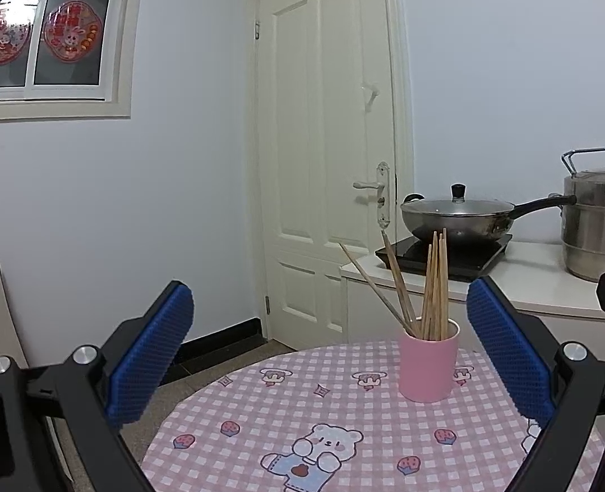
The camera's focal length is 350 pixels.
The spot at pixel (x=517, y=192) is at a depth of 94 cm.
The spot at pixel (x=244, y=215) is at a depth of 192 cm.
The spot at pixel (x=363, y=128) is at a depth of 130 cm.
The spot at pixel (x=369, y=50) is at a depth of 120 cm.
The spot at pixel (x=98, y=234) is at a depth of 138 cm.
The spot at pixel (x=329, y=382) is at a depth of 52 cm.
